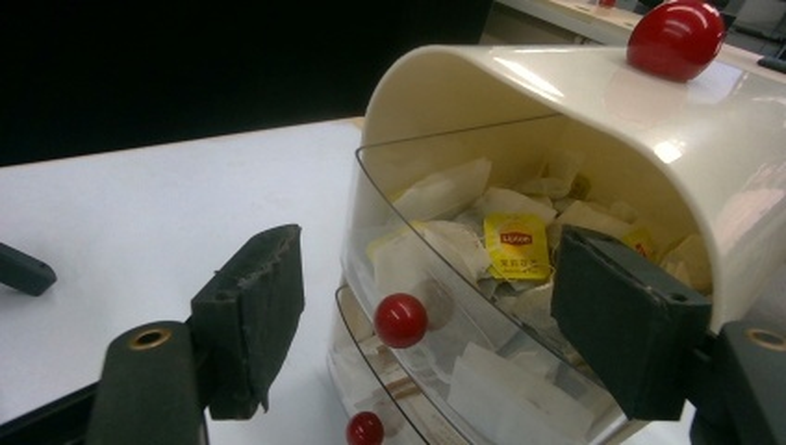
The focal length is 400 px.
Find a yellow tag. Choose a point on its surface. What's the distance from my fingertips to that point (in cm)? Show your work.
Where the fingertips would meet: pixel (423, 253), depth ≈ 11.2 cm
Yellow tag: pixel (518, 247), depth ≈ 17.1 cm
Forward = object depth - fingertip depth = 17.1 - 11.2 = 5.9 cm
Right of the fingertips ≈ 4.5 cm
Down from the fingertips ≈ 0.2 cm
Distance = sqrt(forward^2 + right^2 + down^2) = sqrt(5.9^2 + 4.5^2 + 0.2^2) = 7.4 cm
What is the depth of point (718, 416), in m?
0.060
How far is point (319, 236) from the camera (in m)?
0.353
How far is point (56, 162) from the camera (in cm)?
36.3
